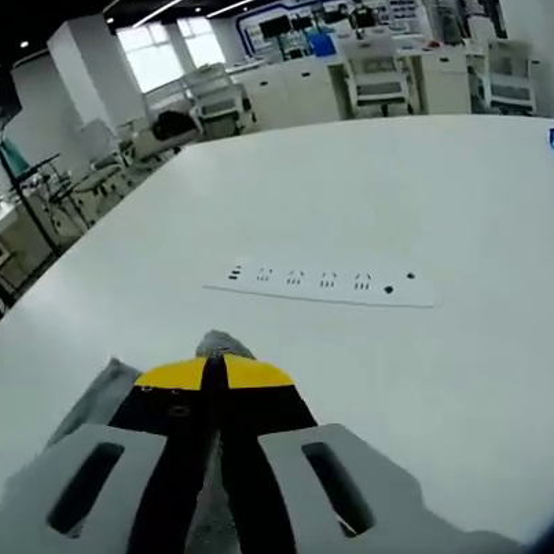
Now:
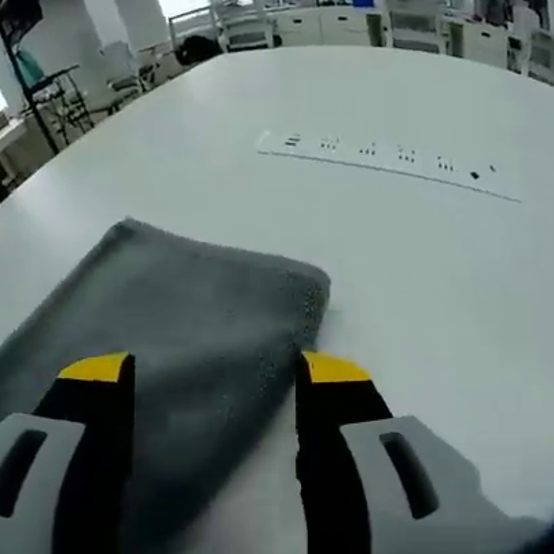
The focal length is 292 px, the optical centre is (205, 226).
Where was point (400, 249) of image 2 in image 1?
[303, 375]
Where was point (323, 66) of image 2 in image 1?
[275, 165]
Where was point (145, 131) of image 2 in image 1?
[121, 253]
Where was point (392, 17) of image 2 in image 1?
[352, 64]
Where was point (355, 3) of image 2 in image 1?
[317, 52]
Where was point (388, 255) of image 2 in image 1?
[292, 380]
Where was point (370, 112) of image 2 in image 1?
[307, 227]
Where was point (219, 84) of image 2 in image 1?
[183, 195]
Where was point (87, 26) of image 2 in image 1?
[66, 102]
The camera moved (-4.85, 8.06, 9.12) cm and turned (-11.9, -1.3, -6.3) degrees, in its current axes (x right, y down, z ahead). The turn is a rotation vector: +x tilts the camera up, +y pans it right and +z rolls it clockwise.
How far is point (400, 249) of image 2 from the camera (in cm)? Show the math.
In image 1: (303, 375)
Lens distortion: too large to triangulate
Depth by eye ≈ 16.4 cm
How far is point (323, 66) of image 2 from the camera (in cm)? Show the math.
In image 1: (275, 165)
Lens distortion: too large to triangulate
Depth by eye ≈ 49.3 cm
